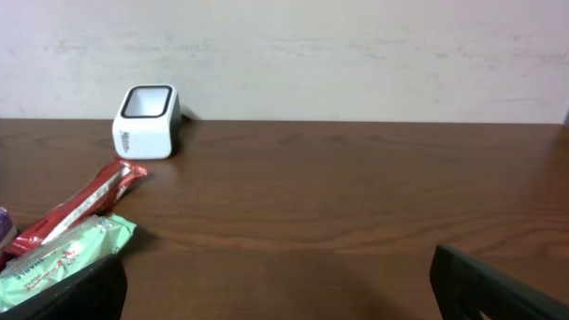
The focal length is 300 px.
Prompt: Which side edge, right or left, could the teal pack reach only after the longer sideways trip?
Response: right

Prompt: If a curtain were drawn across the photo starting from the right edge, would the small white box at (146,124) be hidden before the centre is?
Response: no

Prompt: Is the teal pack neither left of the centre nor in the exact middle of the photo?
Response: no

